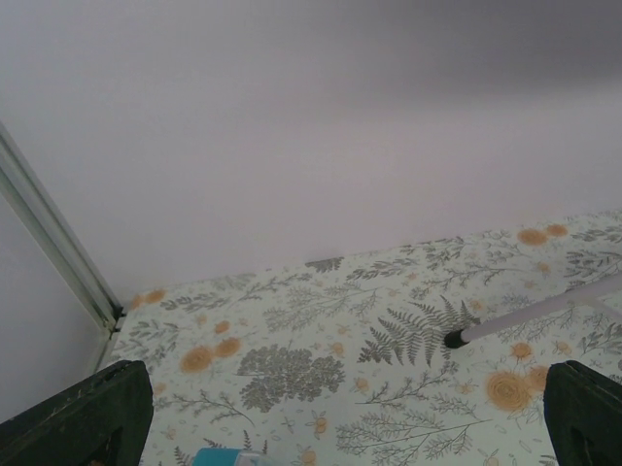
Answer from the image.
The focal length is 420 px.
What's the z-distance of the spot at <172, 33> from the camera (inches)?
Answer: about 17.9 inches
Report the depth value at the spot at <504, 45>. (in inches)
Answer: about 18.4 inches
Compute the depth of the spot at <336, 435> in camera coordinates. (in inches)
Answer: about 16.6 inches
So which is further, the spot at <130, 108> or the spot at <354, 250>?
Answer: the spot at <354, 250>
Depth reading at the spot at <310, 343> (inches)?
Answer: about 20.6 inches
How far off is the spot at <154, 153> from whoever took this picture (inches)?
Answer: about 21.1 inches
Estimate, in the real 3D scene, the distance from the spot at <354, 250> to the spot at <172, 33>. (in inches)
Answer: about 14.6 inches
